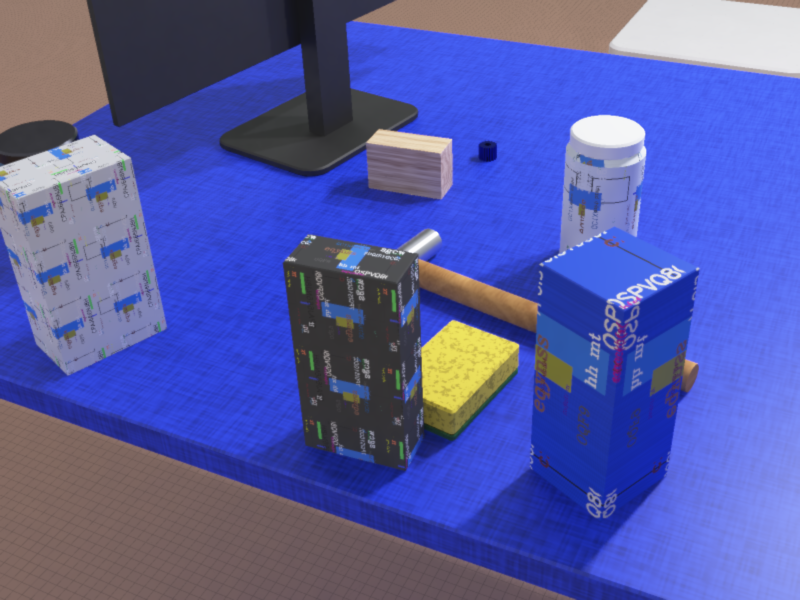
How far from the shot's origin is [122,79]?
97.0 centimetres

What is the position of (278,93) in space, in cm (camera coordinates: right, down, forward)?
(-16.7, -28.3, 135.2)

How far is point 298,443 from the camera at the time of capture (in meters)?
0.771

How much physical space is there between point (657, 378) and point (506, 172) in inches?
20.60

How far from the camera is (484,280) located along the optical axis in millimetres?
951

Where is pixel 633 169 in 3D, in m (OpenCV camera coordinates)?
(0.210, -0.117, 0.884)

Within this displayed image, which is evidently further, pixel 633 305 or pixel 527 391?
pixel 527 391

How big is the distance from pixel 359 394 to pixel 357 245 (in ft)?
0.361

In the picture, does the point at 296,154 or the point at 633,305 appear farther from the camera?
the point at 296,154

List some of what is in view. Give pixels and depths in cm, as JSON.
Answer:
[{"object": "gear", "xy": [487, 151], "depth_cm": 115.0}, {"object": "block", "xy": [409, 163], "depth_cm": 107.7}]

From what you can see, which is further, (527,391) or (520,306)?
(520,306)

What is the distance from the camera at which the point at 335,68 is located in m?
1.185

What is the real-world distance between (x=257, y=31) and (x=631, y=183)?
46.4cm

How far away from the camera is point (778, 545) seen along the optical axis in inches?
26.35

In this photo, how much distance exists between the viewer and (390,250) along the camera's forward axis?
678 millimetres

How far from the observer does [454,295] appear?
0.908m

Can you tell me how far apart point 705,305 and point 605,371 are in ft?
1.044

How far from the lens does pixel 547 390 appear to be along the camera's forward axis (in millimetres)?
683
